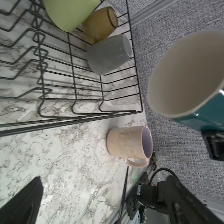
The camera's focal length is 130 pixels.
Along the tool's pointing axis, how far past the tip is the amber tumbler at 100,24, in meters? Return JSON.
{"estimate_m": 0.331}
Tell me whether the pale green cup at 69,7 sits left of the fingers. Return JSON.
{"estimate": true}
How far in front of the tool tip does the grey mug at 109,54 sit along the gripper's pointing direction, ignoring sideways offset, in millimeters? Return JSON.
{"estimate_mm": 288}
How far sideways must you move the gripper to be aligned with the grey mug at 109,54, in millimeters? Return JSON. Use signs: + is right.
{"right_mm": 23}
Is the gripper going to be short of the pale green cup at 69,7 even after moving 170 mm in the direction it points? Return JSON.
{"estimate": true}
